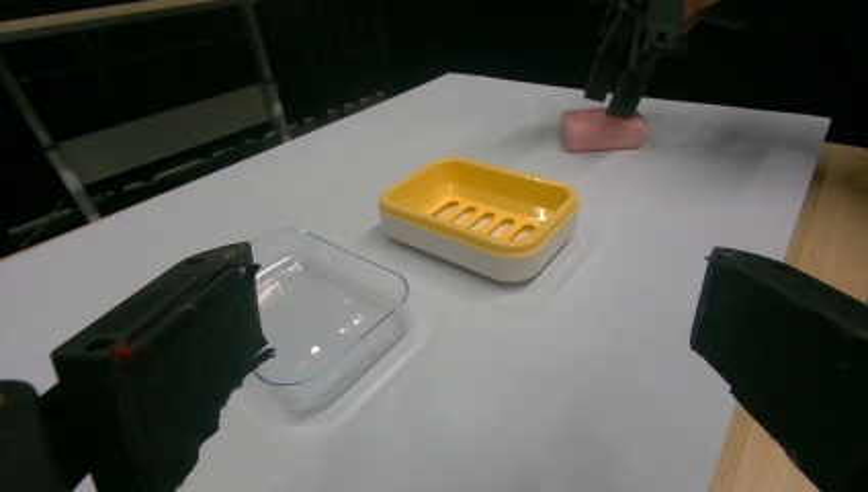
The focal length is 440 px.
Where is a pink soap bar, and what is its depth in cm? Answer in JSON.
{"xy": [594, 130], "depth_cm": 43.3}
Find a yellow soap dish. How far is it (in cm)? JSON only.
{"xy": [480, 214], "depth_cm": 34.6}
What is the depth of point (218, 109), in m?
1.74
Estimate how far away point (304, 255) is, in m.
0.33
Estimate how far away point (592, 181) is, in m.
0.40
